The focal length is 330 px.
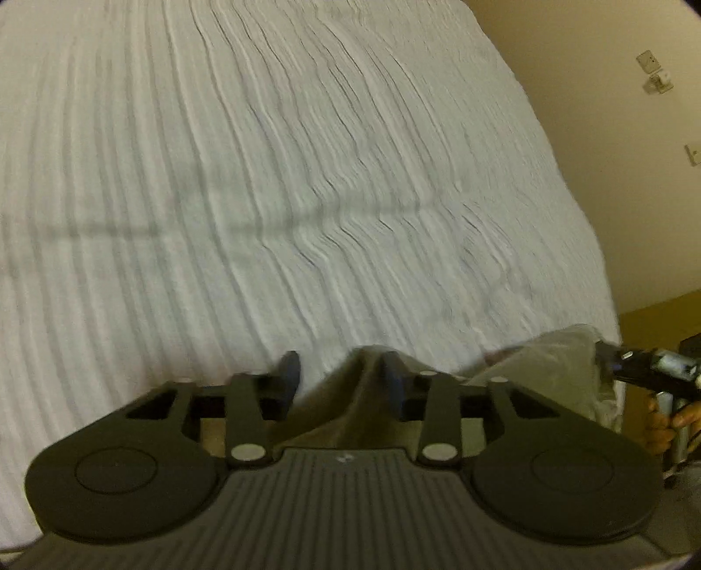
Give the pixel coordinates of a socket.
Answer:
(652, 67)

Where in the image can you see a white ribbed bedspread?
(263, 197)

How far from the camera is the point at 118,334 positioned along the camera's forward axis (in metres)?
0.136

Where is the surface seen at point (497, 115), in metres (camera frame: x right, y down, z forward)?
(0.222, -0.251, 0.395)

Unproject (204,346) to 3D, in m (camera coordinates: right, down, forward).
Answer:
(-0.072, 0.030, 0.157)

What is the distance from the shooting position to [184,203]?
0.170 metres

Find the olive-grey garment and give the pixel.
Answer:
(351, 395)

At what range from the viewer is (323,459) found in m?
0.061

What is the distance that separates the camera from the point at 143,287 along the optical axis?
0.148m

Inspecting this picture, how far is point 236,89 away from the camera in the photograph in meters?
0.206

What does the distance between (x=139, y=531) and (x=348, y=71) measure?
1.137 ft

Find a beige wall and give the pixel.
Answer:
(592,110)

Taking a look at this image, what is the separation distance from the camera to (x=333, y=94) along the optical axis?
251mm

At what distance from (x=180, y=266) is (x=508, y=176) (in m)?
0.372

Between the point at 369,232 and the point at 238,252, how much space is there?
91 millimetres

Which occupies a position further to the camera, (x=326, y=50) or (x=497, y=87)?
(x=497, y=87)

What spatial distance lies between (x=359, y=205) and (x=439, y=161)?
0.120m

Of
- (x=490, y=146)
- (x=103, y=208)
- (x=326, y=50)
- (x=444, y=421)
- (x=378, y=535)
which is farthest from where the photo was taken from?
(x=490, y=146)

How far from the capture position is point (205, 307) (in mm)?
162

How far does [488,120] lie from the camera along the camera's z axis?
0.376 metres
